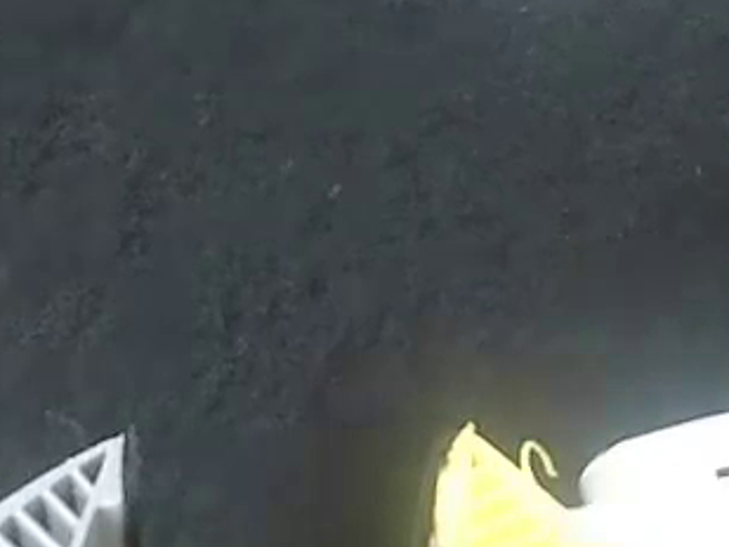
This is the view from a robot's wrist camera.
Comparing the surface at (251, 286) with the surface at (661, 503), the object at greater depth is the surface at (251, 286).
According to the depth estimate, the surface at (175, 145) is 8.0 in from the camera.
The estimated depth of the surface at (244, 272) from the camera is 7.6 in.
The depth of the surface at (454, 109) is 8.3 in.
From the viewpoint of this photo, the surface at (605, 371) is 7.6 in away.
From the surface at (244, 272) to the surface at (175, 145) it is 1.2 in.
